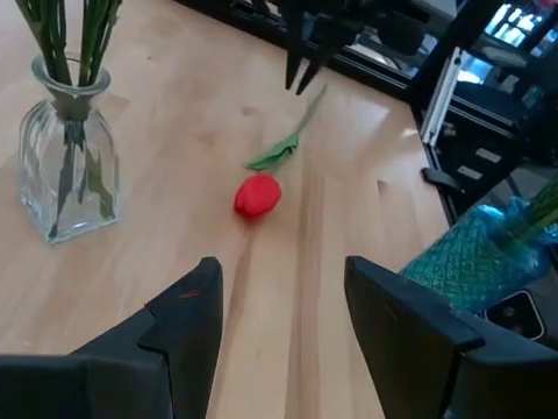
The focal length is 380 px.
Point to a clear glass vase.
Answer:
(66, 175)

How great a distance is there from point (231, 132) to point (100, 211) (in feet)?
0.622

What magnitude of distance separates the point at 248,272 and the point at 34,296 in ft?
0.479

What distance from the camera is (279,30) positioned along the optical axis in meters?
0.597

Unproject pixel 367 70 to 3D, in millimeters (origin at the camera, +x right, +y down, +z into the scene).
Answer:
(145, -230, 639)

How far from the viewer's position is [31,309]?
208mm

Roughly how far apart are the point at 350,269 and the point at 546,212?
17.5cm

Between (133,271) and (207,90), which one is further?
(207,90)

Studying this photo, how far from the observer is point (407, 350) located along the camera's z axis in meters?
0.074

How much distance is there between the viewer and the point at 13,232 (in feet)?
0.763

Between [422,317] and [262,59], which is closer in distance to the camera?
[422,317]

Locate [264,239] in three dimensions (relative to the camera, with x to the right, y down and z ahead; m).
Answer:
(-0.013, 0.025, 0.322)

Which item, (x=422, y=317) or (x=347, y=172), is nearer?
(x=422, y=317)

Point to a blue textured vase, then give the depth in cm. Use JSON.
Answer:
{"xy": [477, 262], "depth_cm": 24.7}

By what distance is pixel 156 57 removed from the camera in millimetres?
440

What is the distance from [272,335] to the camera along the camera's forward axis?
26.5cm

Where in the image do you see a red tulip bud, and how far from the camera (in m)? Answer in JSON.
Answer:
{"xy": [257, 196], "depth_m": 0.312}

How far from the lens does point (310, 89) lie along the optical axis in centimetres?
55.2

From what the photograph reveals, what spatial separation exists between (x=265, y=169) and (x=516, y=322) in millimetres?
257

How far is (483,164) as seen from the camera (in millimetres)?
717
